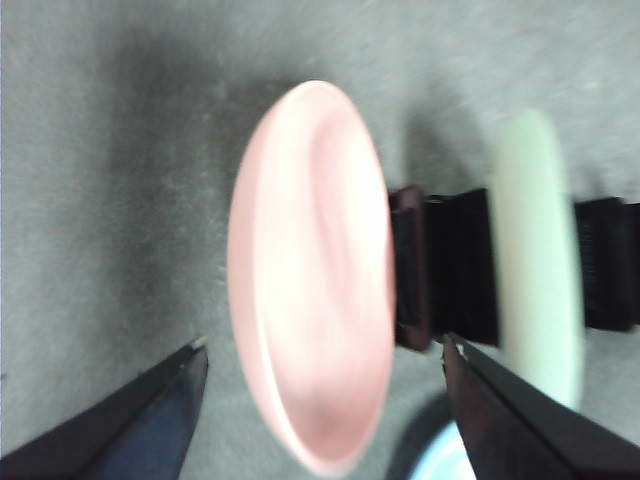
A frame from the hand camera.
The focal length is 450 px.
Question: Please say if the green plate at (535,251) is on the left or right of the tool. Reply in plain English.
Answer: It's right for the green plate at (535,251).

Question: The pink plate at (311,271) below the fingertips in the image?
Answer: No.

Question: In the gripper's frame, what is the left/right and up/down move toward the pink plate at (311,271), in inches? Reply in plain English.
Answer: Move 0.4 in left and 1.5 in down.

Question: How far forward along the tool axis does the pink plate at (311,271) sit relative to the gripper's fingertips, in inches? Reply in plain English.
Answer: About 5.4 in along the axis.

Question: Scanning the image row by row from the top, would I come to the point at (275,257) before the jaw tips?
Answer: Yes.

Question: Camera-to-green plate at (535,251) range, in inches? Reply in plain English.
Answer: That's 8.4 in.

